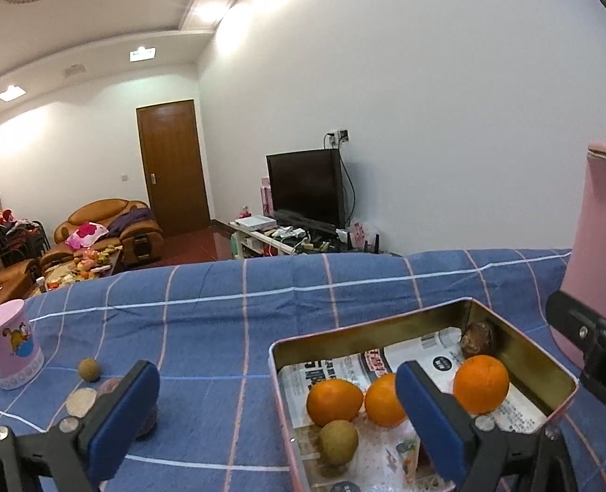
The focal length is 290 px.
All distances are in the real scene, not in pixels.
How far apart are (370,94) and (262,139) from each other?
4.309 feet

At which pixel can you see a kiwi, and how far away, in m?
[338, 434], 0.142 m

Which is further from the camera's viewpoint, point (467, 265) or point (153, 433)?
point (467, 265)

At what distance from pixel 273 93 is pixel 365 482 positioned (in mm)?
2426

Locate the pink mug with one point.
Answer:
[4, 345]

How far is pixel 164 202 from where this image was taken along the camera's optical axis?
3.86m

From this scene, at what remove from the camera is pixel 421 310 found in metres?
0.23

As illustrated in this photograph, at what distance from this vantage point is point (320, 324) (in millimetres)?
267

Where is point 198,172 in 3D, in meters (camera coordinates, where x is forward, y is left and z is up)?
(4.083, 1.573, 1.158)

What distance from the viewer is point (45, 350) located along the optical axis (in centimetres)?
24.6

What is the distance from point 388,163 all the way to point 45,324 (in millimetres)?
1443

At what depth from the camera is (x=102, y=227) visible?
276.1 cm

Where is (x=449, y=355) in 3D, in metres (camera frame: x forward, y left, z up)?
(0.228, -0.139, -0.097)

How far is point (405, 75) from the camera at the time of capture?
3.620ft

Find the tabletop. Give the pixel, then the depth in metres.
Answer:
(214,317), 0.273 metres

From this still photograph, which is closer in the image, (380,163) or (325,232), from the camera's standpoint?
(380,163)

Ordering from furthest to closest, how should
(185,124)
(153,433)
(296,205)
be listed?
(185,124) → (296,205) → (153,433)

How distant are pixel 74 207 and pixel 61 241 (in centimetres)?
63.6

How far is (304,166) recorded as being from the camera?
1715mm

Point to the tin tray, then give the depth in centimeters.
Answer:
(517, 336), 17.8 centimeters

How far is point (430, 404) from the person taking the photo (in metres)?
0.07
